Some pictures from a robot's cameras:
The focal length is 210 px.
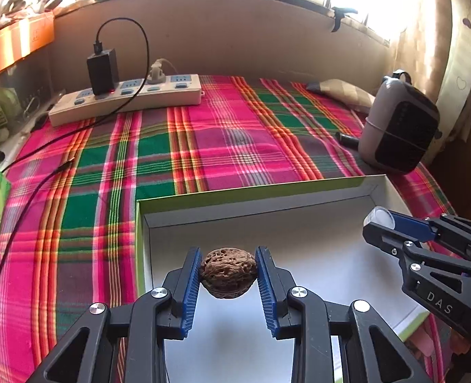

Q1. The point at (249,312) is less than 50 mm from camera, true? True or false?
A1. False.

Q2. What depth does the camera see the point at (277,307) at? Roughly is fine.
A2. 68 mm.

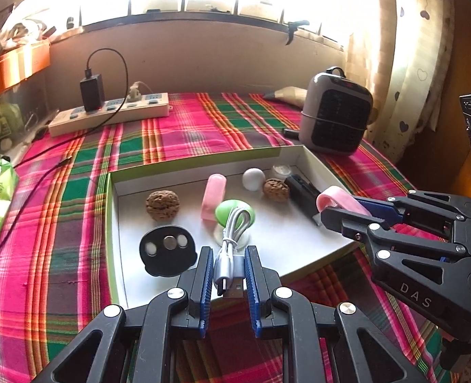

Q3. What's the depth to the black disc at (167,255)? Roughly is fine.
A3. 150 mm.

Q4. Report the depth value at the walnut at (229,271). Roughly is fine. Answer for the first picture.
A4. 98 mm.

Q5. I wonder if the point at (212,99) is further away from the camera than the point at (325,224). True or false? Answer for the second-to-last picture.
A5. True.

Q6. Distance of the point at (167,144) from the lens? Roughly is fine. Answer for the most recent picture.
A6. 290 mm.

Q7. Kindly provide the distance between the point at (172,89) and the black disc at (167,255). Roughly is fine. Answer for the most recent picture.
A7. 496 mm.

